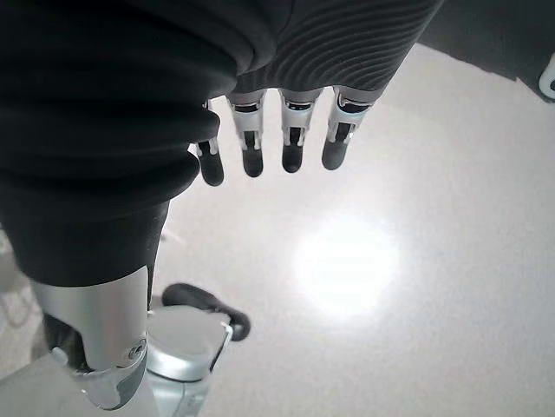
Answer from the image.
| depth to point (403, 286) | 62.7 cm |
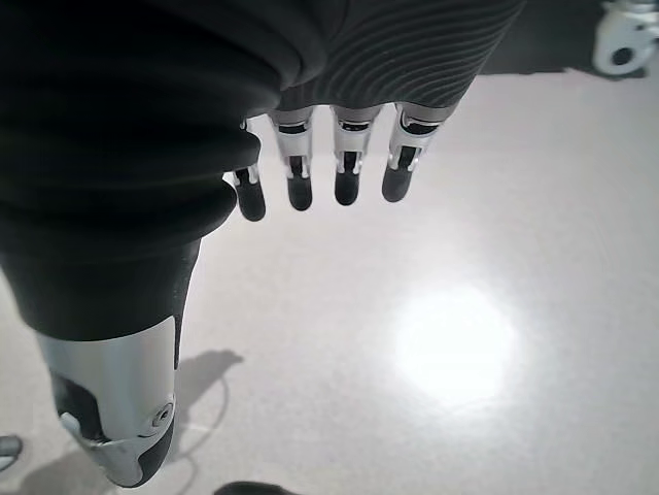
| depth to point (322, 155) | 62.9 cm |
